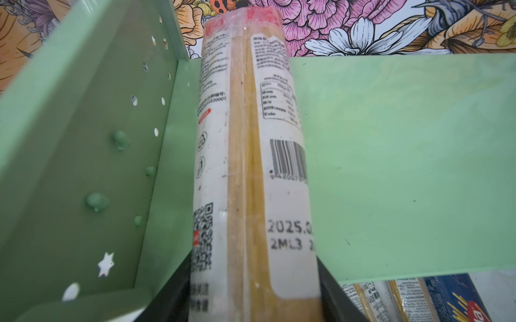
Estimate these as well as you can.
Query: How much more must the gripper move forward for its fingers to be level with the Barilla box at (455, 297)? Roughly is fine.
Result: 10 cm
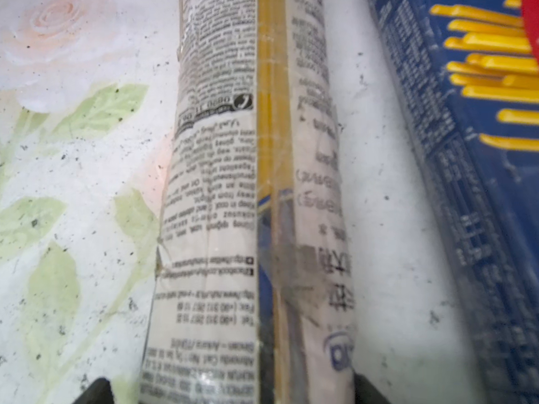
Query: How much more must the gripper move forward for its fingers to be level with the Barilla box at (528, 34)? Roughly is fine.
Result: 4 cm
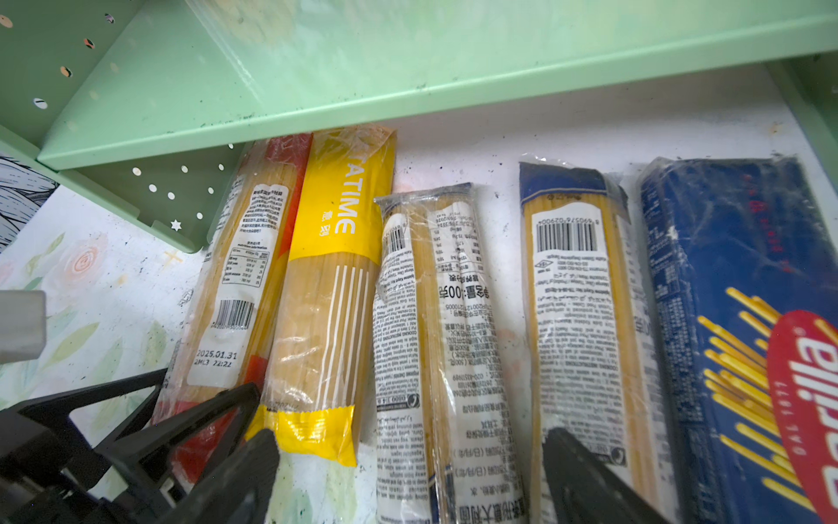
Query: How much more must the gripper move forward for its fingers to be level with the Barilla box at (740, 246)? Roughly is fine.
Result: 7 cm
